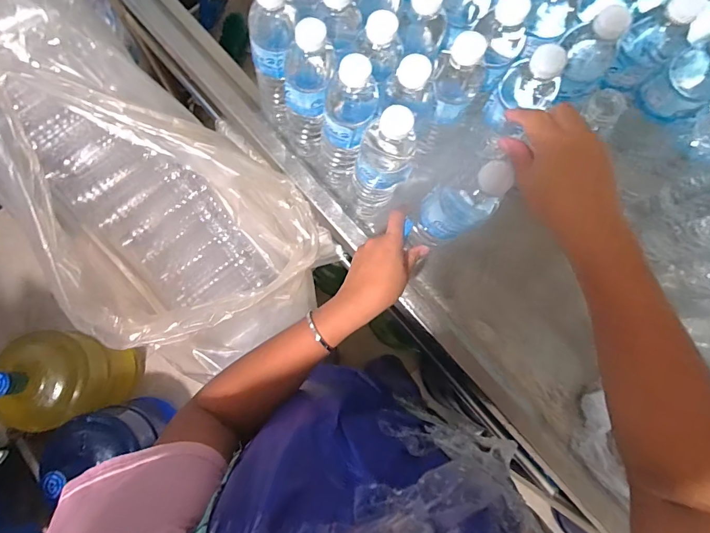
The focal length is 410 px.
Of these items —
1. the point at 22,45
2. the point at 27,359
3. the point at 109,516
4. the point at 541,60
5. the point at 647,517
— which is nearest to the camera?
the point at 109,516

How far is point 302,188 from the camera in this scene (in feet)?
1.916

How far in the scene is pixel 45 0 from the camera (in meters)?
0.467

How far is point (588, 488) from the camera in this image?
0.530 m

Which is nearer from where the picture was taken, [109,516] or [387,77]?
[109,516]

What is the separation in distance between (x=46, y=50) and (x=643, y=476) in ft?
2.541

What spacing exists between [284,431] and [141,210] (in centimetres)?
65.4

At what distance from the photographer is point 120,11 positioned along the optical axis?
3.102ft

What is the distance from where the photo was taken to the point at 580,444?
551 millimetres

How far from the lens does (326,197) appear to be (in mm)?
581

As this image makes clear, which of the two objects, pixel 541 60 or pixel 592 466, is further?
pixel 592 466

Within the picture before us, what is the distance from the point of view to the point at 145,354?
1.333 m

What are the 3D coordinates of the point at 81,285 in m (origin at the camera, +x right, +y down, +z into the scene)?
(-0.403, 0.028, 0.563)

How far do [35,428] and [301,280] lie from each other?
2.761ft

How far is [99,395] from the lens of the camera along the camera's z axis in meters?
1.113

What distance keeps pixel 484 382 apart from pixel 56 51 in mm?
718

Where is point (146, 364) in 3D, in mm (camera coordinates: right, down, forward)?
(-715, 335, 1332)

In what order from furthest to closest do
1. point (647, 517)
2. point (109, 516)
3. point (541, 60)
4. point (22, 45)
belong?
point (22, 45)
point (541, 60)
point (647, 517)
point (109, 516)

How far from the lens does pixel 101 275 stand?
60.1cm

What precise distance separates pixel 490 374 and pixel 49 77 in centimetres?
71.1

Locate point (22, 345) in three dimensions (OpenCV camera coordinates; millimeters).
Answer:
(-901, 213, 1019)

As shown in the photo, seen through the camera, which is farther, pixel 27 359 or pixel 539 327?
pixel 27 359

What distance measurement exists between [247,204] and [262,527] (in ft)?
1.652
